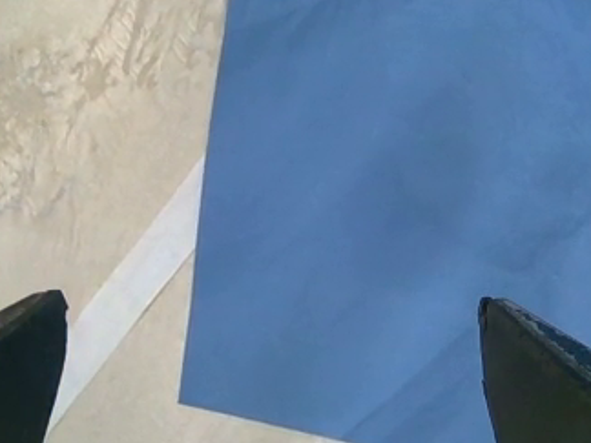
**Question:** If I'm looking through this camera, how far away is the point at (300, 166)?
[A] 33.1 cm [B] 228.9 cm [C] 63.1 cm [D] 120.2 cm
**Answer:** [A] 33.1 cm

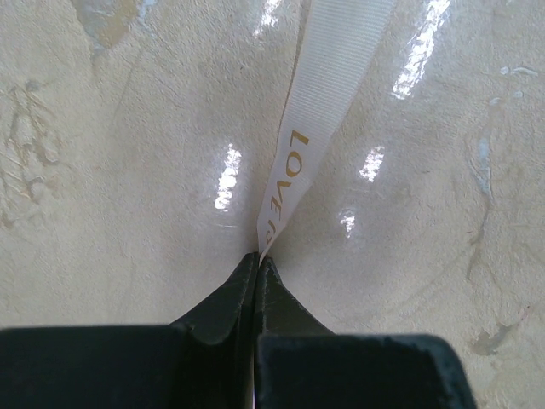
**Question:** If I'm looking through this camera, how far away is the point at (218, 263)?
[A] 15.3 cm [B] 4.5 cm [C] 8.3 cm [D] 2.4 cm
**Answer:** [A] 15.3 cm

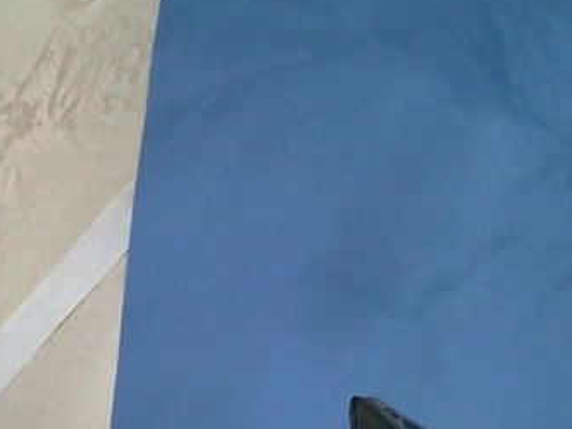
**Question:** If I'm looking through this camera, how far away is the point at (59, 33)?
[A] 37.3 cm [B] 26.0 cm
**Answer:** [A] 37.3 cm

